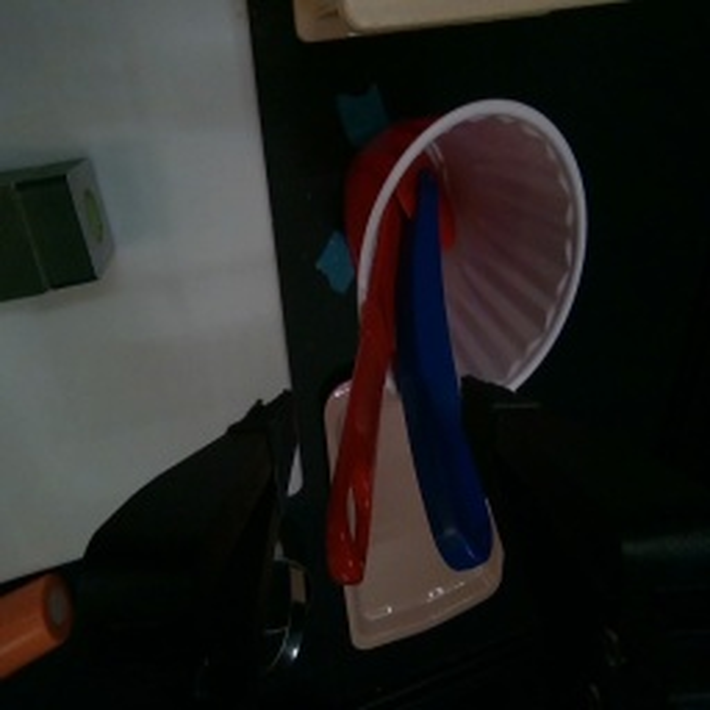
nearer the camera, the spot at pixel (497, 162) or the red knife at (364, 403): red knife at (364, 403)
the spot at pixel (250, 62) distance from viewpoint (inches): 9.1
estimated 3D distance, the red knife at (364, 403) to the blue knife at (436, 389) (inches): 1.8
